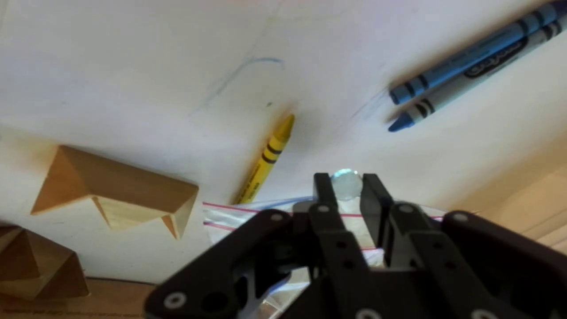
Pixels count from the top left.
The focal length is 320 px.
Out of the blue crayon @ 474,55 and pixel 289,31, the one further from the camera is the blue crayon @ 474,55.
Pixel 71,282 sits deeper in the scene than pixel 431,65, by 2.7cm.
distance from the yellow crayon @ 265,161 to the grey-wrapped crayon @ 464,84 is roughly 10.2cm
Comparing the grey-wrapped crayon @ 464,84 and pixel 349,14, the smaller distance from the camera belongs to pixel 349,14.
